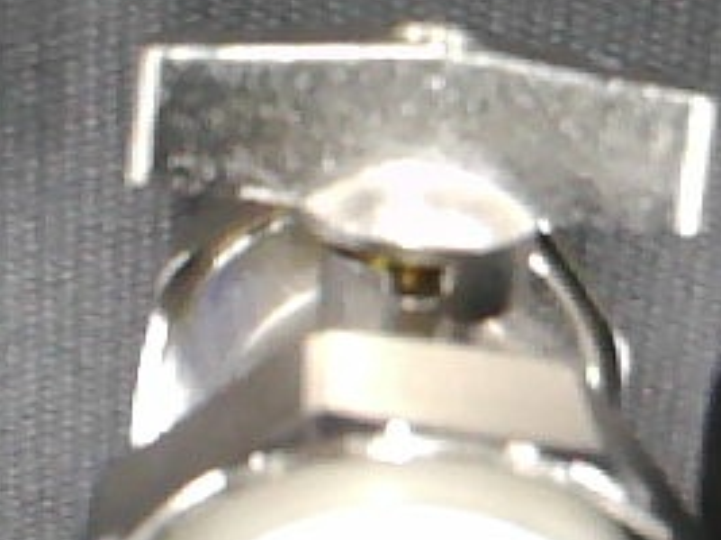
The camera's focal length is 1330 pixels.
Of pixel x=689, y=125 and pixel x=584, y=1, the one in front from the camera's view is pixel x=689, y=125.
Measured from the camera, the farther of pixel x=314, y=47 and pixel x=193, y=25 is pixel x=193, y=25.
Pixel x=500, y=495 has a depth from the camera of 0.087 metres.
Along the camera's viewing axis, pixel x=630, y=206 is 0.114 metres out.
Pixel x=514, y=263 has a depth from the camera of 0.112 metres.
